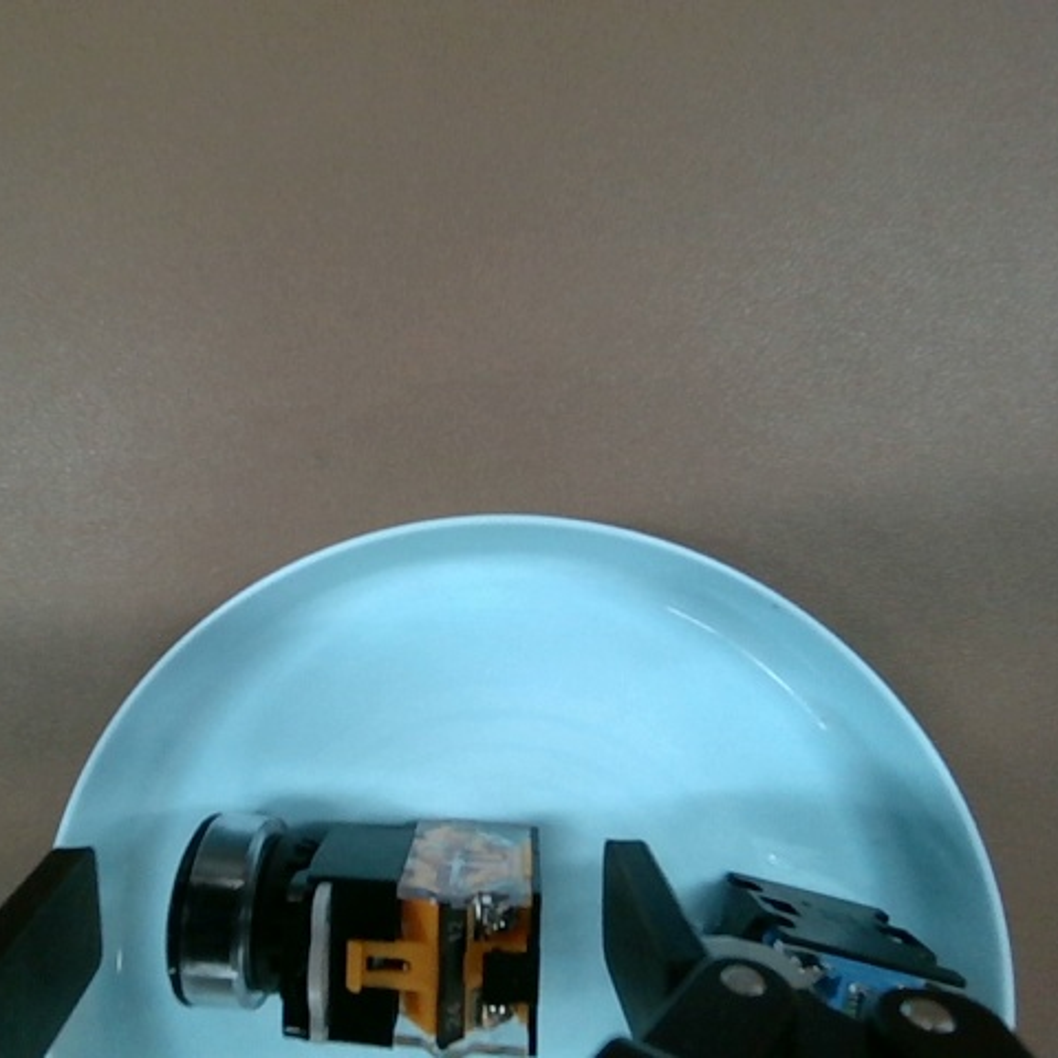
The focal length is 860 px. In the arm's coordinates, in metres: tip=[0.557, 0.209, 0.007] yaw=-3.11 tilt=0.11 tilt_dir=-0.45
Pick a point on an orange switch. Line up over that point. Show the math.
Orange switch: at (417, 964)
Going straight down, the gripper lands at: (356, 861)
Offset right in the picture ≈ 0.014 m
Offset up in the picture ≈ -0.009 m
Picture right, in the arm's axes = (cos(yaw), sin(yaw)) = (cos(-3.11), sin(-3.11)) = (-1.000, -0.032)
Picture up, in the arm's axes = (-sin(yaw), cos(yaw)) = (0.032, -1.000)
Move = offset right × picture right + offset up × picture up = 0.014 × (-1.000, -0.032) + (-0.009) × (0.032, -1.000) = (-0.014, 0.009) m
Goal = tip + move = (0.557, 0.209) + (-0.014, 0.009) = (0.543, 0.218) m
Distance to move = √((-0.014)² + 0.009²) = 0.017 m
Already lined up (within 0.02 m)? 0.017 < 0.02, so yes
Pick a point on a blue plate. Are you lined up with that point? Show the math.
Blue plate: at (580, 640)
Going straight down, the gripper lands at: (356, 861)
Offset right in the picture ≈ 0.044 m
Offset up in the picture ≈ 0.041 m
Picture right, in the arm's axes = (cos(yaw), sin(yaw)) = (cos(-3.11), sin(-3.11)) = (-1.000, -0.032)
Picture up, in the arm's axes = (-sin(yaw), cos(yaw)) = (0.032, -1.000)
Move = offset right × picture right + offset up × picture up = 0.044 × (-1.000, -0.032) + 0.041 × (0.032, -1.000) = (-0.043, -0.042) m
Goal = tip + move = (0.557, 0.209) + (-0.043, -0.042) = (0.514, 0.167) m
Distance to move = √((-0.043)² + (-0.042)²) = 0.060 m
Lined up (within 0.02 m)? 0.060 ≥ 0.02, so no
